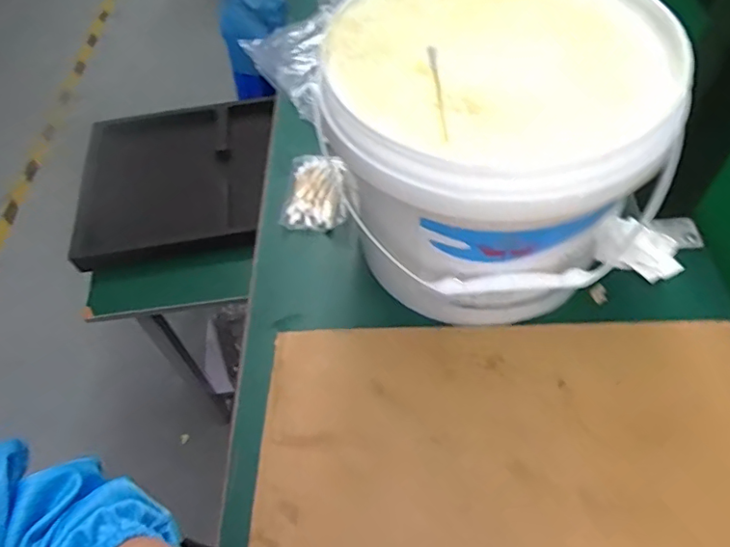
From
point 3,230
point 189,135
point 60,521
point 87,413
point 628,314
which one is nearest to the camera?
point 60,521

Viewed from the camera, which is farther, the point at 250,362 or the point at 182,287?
the point at 182,287

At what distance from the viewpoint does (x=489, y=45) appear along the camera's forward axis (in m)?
0.394

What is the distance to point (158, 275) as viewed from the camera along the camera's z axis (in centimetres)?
81.3

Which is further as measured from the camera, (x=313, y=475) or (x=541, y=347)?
(x=541, y=347)

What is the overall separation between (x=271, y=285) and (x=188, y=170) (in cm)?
55.0

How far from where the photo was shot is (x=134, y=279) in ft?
2.651

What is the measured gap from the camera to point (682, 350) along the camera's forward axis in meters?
0.408

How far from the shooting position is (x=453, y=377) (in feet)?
1.353

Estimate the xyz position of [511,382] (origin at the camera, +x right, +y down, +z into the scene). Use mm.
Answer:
(108, 80, 409)

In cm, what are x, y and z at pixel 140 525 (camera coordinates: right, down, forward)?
(-12.8, 14.4, 32.6)

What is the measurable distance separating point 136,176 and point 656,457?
87.6cm

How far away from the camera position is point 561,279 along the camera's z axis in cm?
36.1

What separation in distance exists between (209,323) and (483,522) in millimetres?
924

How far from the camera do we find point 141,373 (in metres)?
1.199

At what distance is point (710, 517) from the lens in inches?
13.52

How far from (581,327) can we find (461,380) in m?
0.106

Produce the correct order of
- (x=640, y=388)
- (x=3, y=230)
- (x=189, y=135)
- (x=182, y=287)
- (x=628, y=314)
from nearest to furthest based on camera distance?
(x=640, y=388) < (x=628, y=314) < (x=182, y=287) < (x=189, y=135) < (x=3, y=230)

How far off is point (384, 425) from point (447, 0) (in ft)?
1.020

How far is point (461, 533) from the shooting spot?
0.351 meters

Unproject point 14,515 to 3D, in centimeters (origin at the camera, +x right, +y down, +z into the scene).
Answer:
(-17.7, 12.3, 29.2)

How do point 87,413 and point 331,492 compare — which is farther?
point 87,413

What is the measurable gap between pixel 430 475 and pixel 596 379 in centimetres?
14.0
